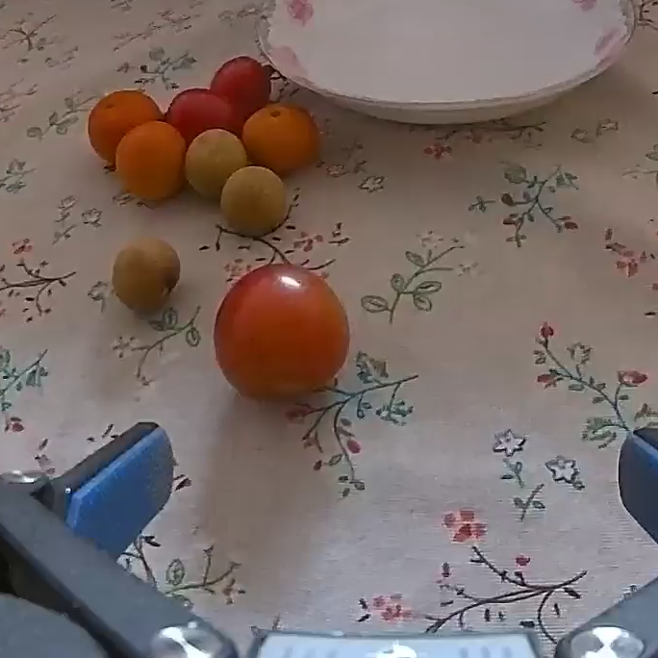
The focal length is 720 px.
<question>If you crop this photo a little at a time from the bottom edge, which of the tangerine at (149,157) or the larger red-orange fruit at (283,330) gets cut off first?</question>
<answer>the larger red-orange fruit</answer>
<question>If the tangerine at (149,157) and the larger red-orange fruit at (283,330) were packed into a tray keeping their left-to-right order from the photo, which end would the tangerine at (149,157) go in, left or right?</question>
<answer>left</answer>
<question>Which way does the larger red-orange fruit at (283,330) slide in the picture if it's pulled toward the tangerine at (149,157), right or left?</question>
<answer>left</answer>
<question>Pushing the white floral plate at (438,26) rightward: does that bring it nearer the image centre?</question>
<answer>no</answer>
